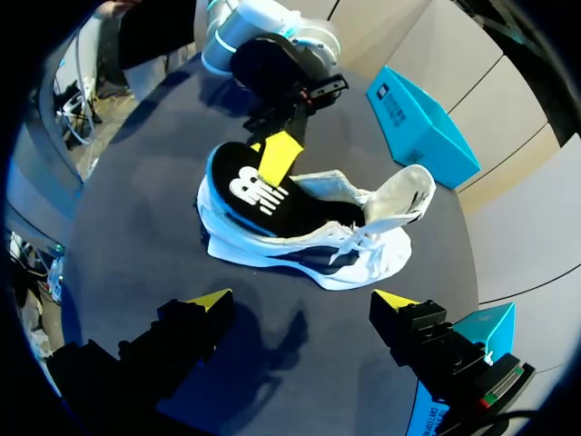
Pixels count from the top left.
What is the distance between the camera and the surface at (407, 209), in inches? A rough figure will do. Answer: Around 6 inches.
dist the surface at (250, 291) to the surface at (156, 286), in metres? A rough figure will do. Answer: That's roughly 0.12 metres.
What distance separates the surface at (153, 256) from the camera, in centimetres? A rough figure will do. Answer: It's 19 centimetres away.
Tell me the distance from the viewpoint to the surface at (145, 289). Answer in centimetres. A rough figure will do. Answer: Approximately 17 centimetres.
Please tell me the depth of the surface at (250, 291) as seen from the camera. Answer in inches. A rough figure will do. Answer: That's 8 inches.
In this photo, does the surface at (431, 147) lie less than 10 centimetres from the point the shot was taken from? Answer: no
